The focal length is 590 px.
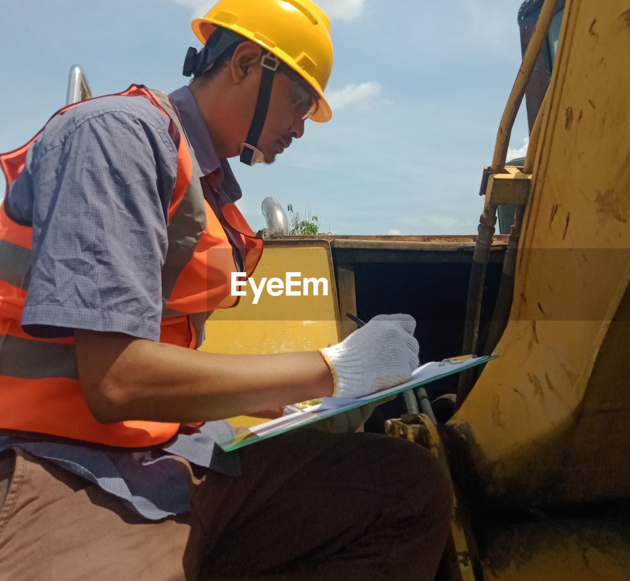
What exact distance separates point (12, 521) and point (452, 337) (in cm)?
239

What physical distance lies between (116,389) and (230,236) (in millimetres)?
634

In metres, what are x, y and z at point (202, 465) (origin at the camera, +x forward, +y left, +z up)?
(1.08, 0.20, -0.32)

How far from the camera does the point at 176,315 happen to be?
111 centimetres

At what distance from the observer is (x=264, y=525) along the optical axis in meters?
1.12

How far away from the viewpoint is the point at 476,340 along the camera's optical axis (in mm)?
2213

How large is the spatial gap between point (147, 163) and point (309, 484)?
655 millimetres

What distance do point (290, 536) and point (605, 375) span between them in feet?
2.33

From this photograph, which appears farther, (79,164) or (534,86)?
(534,86)

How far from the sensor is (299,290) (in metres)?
2.26

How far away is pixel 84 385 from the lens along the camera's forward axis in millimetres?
863

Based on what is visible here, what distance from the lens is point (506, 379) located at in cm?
150

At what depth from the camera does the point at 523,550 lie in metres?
1.32

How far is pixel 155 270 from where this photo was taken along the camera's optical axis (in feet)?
2.97

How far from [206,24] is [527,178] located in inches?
38.8

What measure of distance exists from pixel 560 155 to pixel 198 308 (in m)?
0.91

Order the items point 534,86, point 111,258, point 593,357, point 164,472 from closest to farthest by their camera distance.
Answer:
point 111,258 → point 164,472 → point 593,357 → point 534,86

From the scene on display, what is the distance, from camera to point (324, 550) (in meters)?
1.12

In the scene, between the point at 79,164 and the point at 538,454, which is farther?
the point at 538,454

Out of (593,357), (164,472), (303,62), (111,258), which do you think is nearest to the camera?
(111,258)

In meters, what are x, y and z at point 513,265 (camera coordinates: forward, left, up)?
(1.68, -0.56, 0.07)

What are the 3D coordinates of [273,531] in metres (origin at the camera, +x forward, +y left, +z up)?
(1.12, 0.08, -0.45)

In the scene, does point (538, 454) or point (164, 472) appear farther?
point (538, 454)
